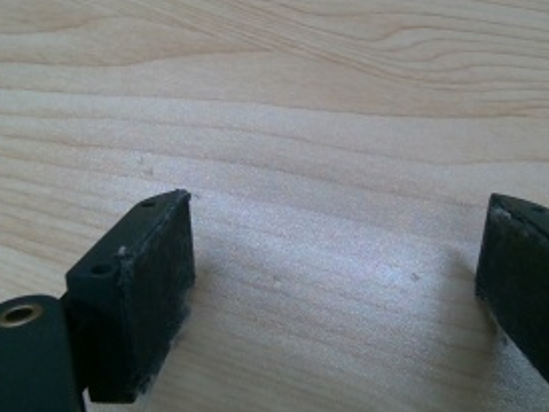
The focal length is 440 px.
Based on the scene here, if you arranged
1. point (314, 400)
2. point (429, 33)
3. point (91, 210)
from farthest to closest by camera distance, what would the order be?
point (429, 33)
point (91, 210)
point (314, 400)

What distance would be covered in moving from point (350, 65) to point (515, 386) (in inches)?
3.89

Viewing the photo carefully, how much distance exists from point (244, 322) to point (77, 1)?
0.424ft

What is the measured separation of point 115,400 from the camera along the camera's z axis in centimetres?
6.9

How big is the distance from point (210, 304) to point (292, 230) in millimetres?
27

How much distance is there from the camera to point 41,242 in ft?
0.369

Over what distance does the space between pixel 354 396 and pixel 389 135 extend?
7.0 centimetres

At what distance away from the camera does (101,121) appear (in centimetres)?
13.0

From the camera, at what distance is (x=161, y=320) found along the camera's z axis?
7.8 cm

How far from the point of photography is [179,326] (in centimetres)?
9.6

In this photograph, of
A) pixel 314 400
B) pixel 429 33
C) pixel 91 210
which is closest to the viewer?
pixel 314 400

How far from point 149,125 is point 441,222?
0.280 feet

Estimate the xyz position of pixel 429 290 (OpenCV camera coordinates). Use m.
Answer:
(0.037, 0.020, 0.101)

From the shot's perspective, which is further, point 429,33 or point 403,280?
point 429,33

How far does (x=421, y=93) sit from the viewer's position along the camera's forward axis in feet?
0.425

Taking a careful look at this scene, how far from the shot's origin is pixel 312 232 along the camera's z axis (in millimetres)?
110

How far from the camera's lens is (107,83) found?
0.137 m

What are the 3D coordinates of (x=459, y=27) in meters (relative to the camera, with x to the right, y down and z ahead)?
(0.062, -0.060, 0.142)

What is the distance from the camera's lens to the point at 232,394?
93 millimetres

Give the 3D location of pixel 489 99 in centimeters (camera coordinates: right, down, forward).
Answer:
(6.5, -3.2, 12.7)

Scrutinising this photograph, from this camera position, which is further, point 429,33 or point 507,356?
point 429,33

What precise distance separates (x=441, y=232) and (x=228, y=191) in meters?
0.056

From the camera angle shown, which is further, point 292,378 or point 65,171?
point 65,171
